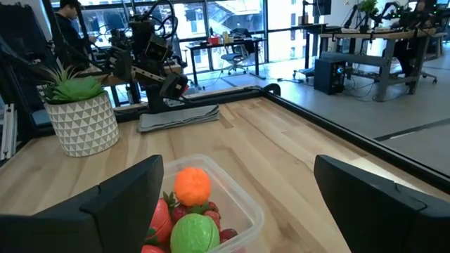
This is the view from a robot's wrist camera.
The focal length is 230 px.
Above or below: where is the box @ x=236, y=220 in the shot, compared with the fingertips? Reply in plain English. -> In the shot, the box @ x=236, y=220 is below the fingertips.
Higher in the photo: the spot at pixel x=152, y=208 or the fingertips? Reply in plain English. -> The fingertips are higher in the photo.
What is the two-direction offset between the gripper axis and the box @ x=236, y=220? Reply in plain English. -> To line the gripper up with the box @ x=236, y=220 in its own frame, it should move 0.6 cm right and 17.4 cm down.
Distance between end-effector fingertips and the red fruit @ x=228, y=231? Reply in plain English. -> The straight-line distance between the gripper tips and the red fruit @ x=228, y=231 is 19.6 cm.
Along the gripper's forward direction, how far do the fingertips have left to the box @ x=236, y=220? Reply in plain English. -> Measured along the approach axis, the fingertips are short of the box @ x=236, y=220 by 15.1 cm.
